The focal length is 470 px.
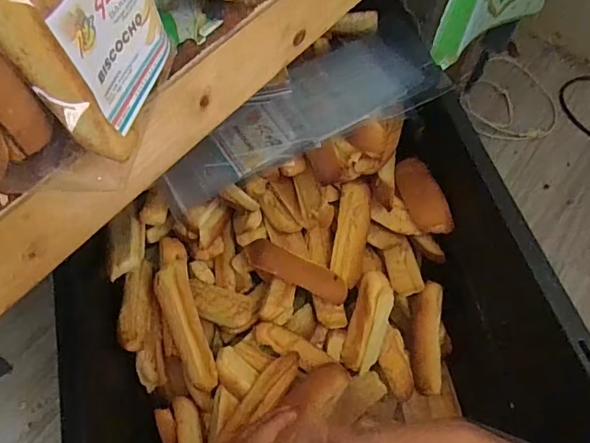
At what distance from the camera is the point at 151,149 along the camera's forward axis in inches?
11.81

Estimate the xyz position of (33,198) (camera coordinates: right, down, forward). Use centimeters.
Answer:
(-13.6, -1.2, 24.7)

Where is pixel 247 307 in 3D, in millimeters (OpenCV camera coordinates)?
(-58, 105, 579)

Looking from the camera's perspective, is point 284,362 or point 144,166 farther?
point 284,362

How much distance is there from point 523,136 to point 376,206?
52.8cm

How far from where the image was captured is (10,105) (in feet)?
0.642

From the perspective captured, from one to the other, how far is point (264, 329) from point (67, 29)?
0.477 metres

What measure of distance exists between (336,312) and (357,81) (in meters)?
0.298

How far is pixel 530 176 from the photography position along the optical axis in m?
0.949

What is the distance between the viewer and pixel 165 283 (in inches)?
21.93

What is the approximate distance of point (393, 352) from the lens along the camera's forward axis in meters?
0.621

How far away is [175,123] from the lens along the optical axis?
30.4 centimetres

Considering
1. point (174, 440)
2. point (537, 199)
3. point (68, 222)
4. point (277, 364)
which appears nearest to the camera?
point (68, 222)

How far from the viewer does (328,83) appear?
0.572 meters

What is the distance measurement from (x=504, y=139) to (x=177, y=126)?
0.849 m

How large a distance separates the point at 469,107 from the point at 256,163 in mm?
640

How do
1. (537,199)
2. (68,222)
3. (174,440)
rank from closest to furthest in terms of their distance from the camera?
(68,222) < (174,440) < (537,199)

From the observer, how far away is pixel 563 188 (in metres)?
0.935

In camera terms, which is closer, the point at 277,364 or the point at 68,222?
the point at 68,222

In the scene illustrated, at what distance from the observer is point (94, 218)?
0.295 m

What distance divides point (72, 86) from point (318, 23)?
8.91 inches

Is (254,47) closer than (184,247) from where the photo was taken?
Yes

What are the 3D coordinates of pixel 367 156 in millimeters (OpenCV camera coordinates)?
(90, -80, 582)
